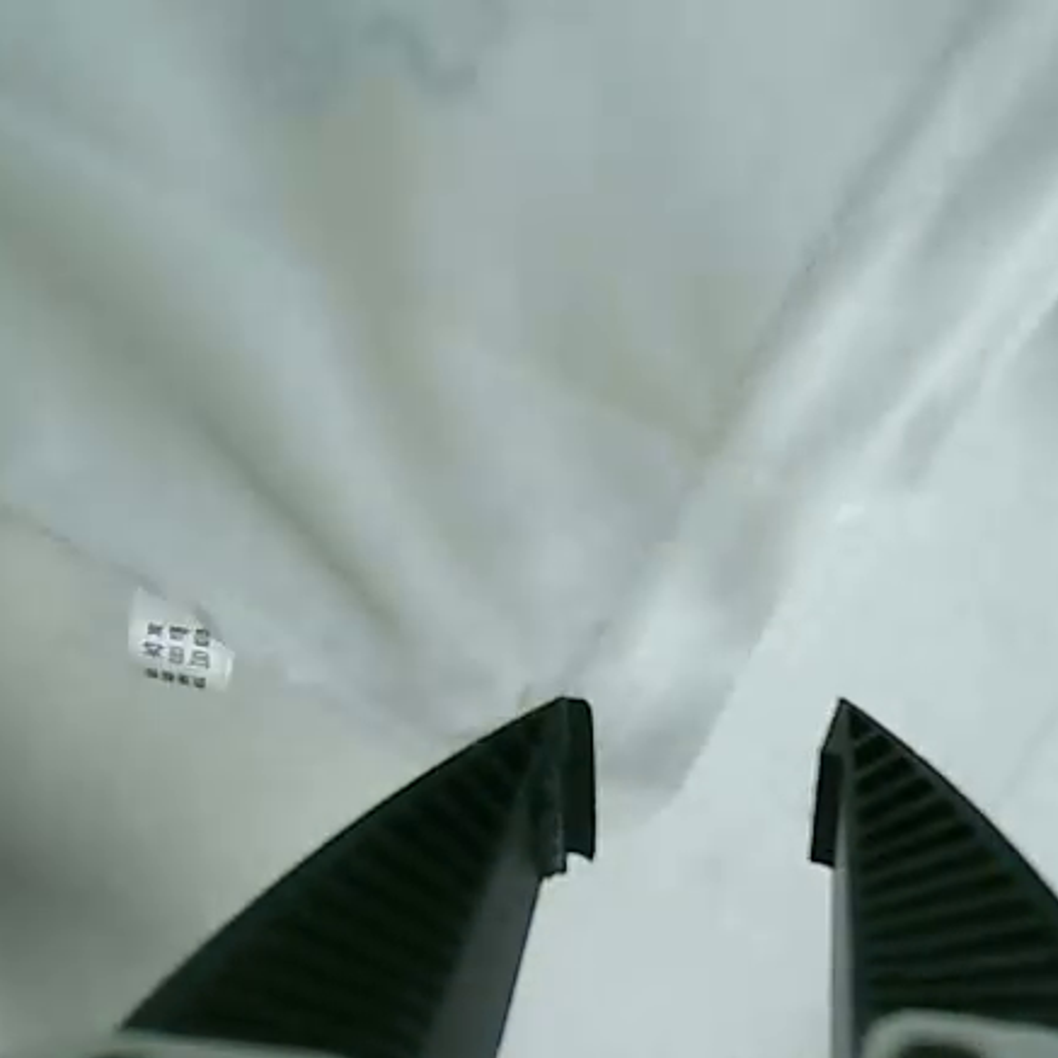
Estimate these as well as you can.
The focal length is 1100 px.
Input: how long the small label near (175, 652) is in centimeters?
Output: Around 1.8 cm long.
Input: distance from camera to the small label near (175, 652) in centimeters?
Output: It's 18.2 cm away.
